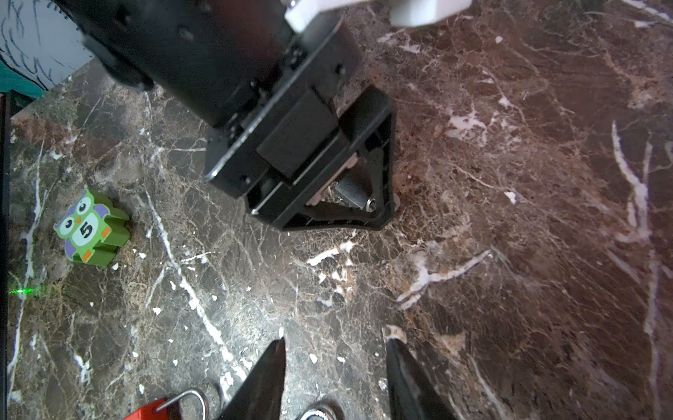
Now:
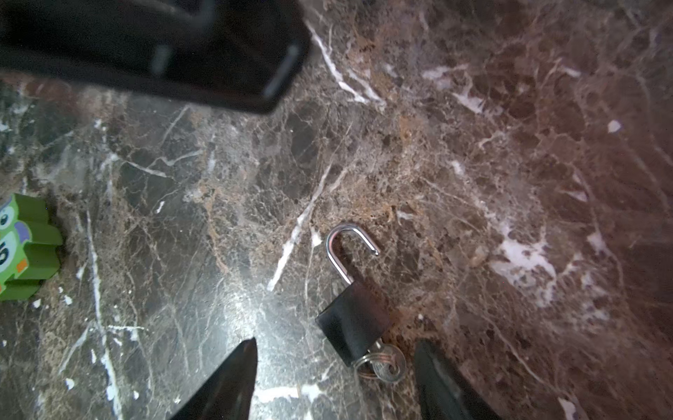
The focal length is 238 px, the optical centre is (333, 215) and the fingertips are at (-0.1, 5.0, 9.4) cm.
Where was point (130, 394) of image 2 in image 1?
[209, 298]
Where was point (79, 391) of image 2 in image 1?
[166, 313]
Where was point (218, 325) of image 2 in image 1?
[270, 230]
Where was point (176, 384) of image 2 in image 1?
[245, 279]
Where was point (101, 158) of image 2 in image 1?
[150, 153]
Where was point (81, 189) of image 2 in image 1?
[137, 178]
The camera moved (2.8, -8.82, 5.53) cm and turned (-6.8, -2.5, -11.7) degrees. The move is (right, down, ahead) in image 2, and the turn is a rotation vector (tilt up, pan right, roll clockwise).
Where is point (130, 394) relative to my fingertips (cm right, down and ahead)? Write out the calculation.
Same point in image 1: (209, 298)
Lens distortion: small
With the camera's turn undone = (209, 298) rotated by (6.8, 2.5, 11.7) degrees = (214, 242)
Disparity in y = 242 − 394 = -152 px
Pixels from centre = 242 − 215 = 27 px
Depth = (focal length × move down − pixels from centre × move ahead) / disparity = (238 × (-8.82) − 27 × 5.53) / (-152) = (-2099.16 − 149.31) / (-152) = -2248.47 / (-152) = 14.8 cm
Right of the camera ≈ -12.7 cm
Down from the camera ≈ 10.5 cm
Offset = (right, down, depth) − fingertips = (-12.7, 10.5, 14.8) − (-0.1, 5.0, 9.4) = (-12.6, 5.5, 5.4) cm
Between the fingers? no
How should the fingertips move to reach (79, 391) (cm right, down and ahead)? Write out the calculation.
Same point in image 1: (166, 313)
Lens distortion: small
With the camera's turn undone = (166, 313) rotated by (6.8, 2.5, 11.7) degrees = (173, 247)
Disparity in y = 247 − 391 = -144 px
Pixels from centre = 247 − 215 = 32 px
Depth = (focal length × move down − pixels from centre × move ahead) / disparity = (238 × (-8.82) − 32 × 5.53) / (-144) = (-2099.16 − 176.96) / (-144) = -2276.12 / (-144) = 15.8 cm
Right of the camera ≈ -17.0 cm
Down from the camera ≈ 11.0 cm
Offset = (right, down, depth) − fingertips = (-17.0, 11.0, 15.8) − (-0.1, 5.0, 9.4) = (-16.9, 6.0, 6.4) cm
Between the fingers? no
